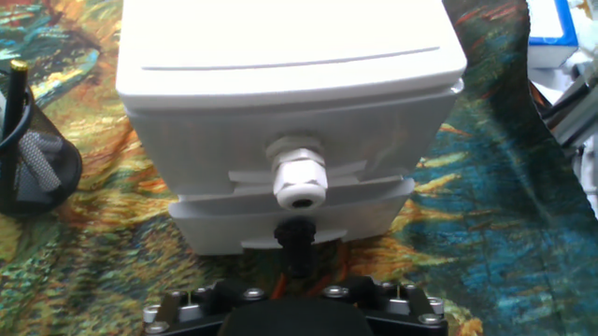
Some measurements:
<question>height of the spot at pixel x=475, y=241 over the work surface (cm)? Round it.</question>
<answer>0 cm</answer>
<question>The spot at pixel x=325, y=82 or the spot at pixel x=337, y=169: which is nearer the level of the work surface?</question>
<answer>the spot at pixel x=337, y=169</answer>
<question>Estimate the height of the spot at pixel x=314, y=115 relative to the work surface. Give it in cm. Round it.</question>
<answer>18 cm</answer>
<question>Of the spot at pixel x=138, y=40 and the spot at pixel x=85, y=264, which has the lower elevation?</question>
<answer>the spot at pixel x=85, y=264</answer>
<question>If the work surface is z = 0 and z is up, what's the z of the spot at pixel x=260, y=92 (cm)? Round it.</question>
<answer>19 cm</answer>
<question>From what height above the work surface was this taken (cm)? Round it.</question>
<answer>34 cm</answer>
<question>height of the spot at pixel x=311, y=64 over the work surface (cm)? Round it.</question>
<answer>19 cm</answer>
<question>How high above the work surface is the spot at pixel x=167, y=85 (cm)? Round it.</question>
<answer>19 cm</answer>
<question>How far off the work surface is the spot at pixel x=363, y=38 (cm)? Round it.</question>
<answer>19 cm</answer>
